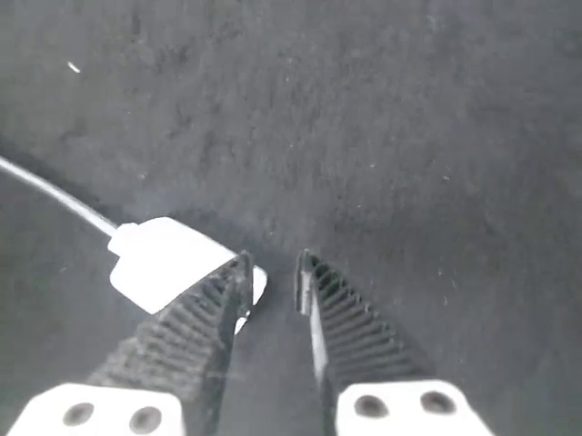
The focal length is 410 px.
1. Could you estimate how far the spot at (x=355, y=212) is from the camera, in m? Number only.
0.158
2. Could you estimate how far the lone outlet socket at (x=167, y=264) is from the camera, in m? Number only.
0.142
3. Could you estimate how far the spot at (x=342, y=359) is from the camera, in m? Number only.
0.088
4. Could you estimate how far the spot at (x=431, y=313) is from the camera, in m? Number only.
0.162
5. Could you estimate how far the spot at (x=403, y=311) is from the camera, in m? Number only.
0.162
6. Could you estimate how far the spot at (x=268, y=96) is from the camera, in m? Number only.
0.153
